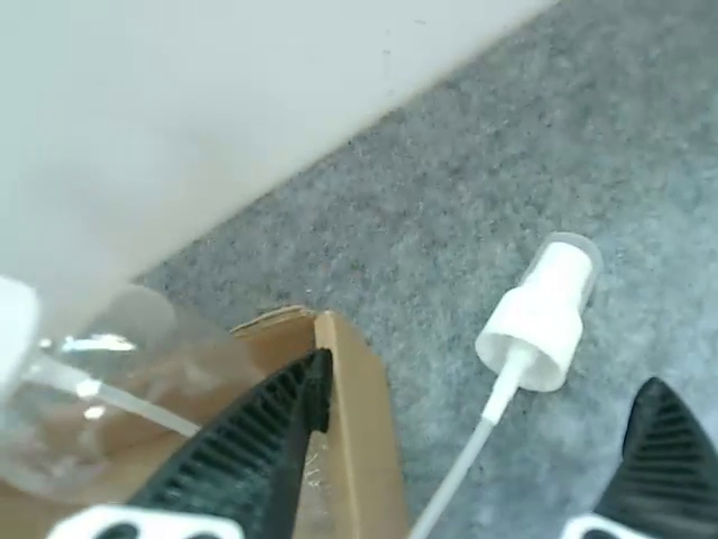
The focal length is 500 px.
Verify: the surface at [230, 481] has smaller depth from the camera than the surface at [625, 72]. yep
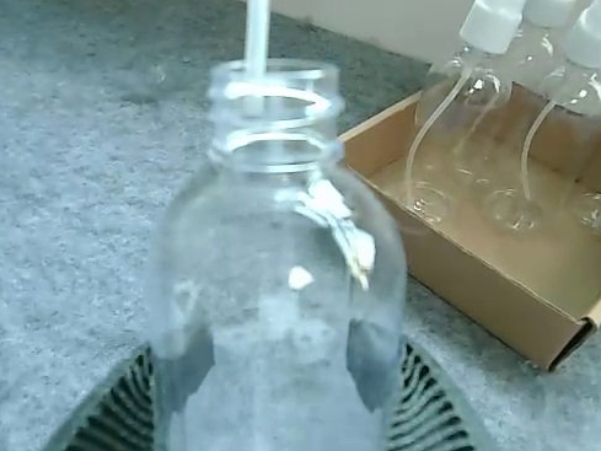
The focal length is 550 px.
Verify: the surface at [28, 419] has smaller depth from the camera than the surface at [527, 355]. yep
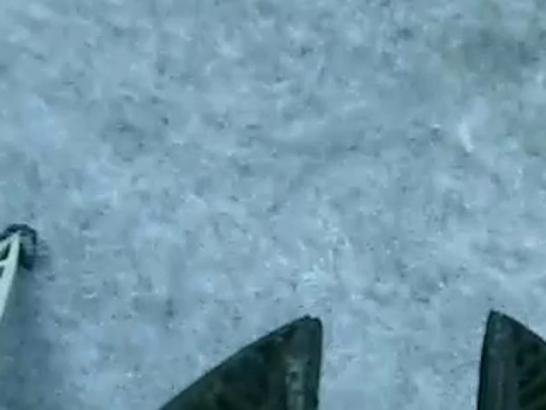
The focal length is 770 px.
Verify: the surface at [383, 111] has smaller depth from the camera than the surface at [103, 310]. yep
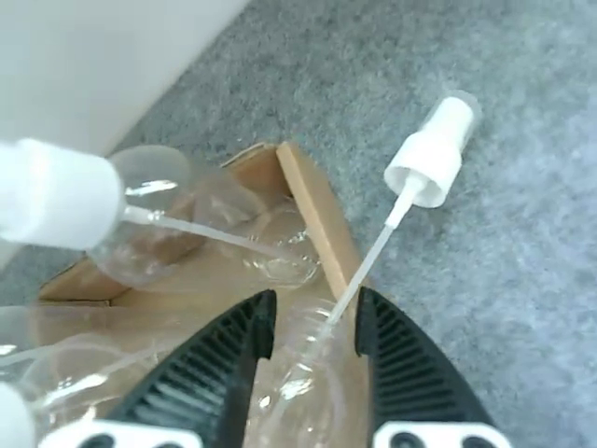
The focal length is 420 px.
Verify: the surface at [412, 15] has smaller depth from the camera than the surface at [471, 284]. nope
